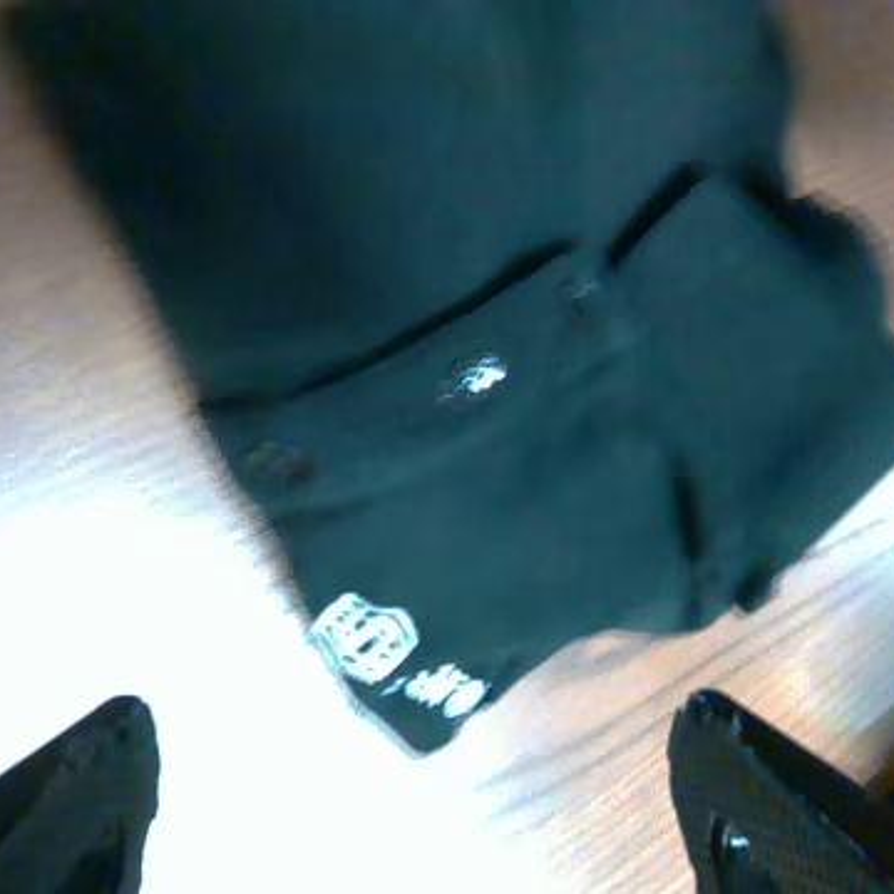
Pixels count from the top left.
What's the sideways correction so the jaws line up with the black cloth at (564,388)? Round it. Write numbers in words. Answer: Four centimetres to the right
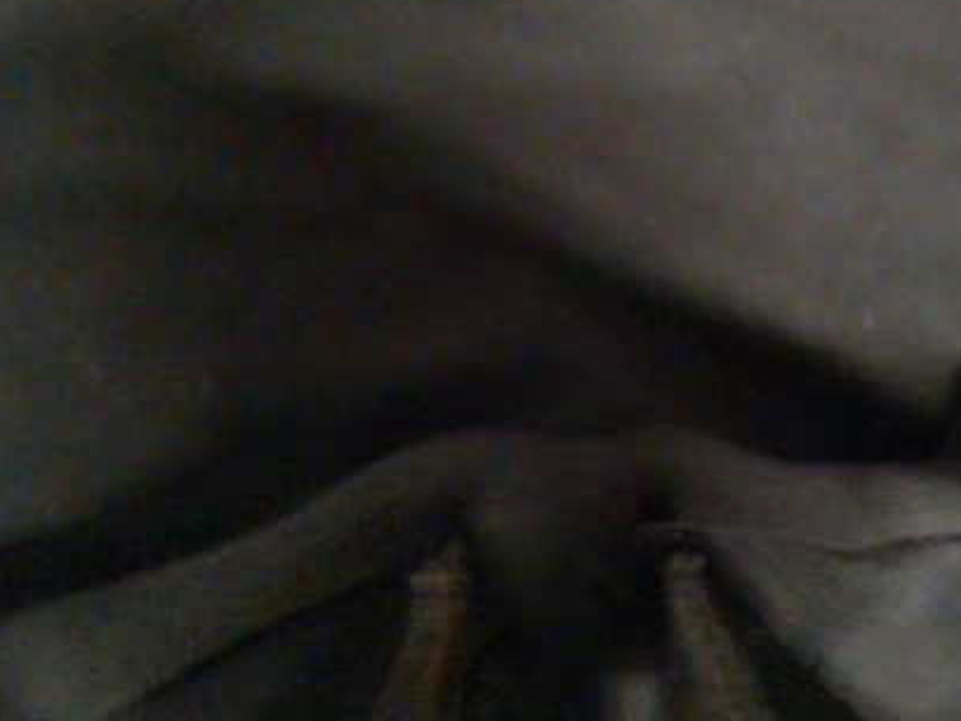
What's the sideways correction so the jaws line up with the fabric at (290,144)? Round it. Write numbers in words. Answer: Six centimetres to the left
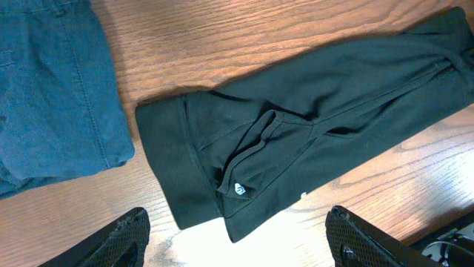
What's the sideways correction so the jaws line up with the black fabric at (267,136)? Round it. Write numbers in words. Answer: Four centimetres to the right
